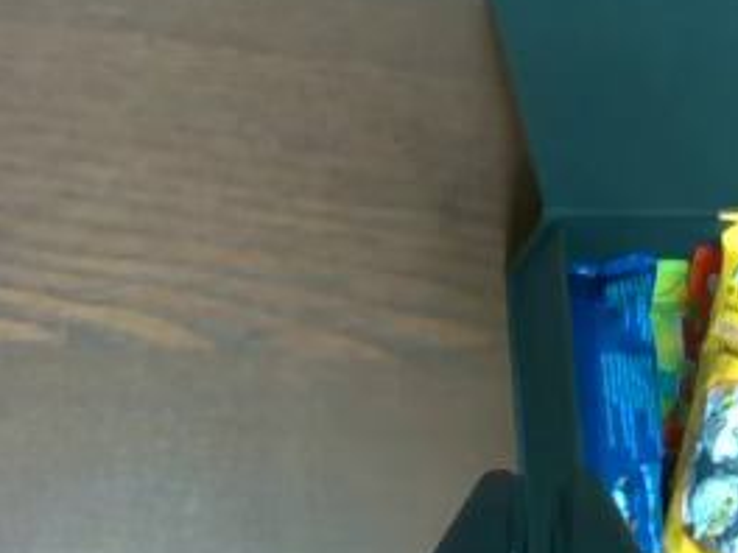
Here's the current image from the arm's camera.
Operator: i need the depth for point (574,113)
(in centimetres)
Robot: 38.2
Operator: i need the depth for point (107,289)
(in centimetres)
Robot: 40.6
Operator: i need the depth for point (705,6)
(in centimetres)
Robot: 44.3
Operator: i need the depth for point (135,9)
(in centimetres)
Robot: 44.1
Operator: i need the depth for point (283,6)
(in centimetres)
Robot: 44.6
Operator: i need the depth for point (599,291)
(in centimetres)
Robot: 37.6
